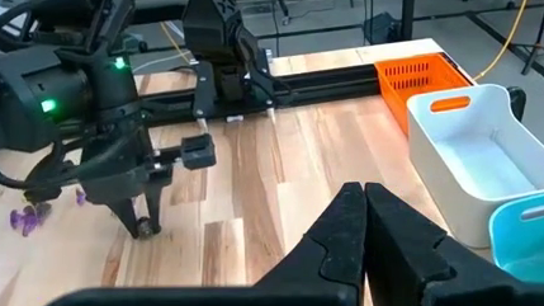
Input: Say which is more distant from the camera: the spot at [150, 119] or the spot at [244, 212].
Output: The spot at [150, 119]
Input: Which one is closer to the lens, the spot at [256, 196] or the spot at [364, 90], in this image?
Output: The spot at [256, 196]
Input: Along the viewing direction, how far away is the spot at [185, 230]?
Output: 49.3 cm
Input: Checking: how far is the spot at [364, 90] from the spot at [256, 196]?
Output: 27.4 cm
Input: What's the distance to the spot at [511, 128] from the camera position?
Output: 49.3 cm
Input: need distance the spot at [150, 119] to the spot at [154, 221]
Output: 22.5 cm
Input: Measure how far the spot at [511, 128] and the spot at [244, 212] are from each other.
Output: 35.5 cm
